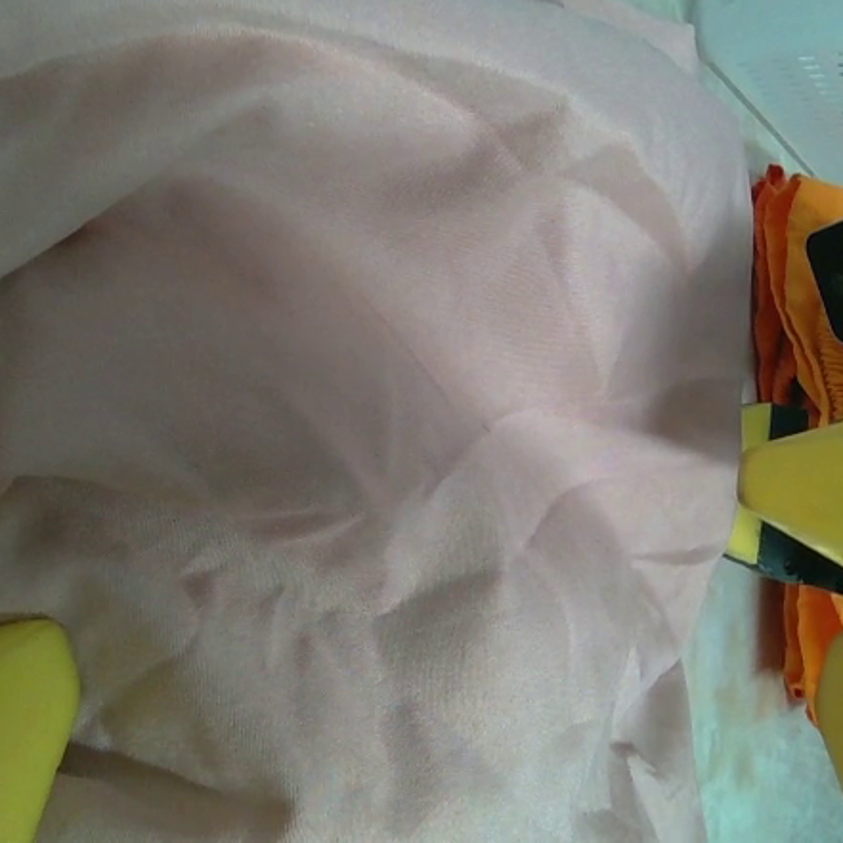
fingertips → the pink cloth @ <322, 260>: 65 mm.
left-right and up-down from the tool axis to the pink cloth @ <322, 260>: 20 mm to the left, 37 mm up.
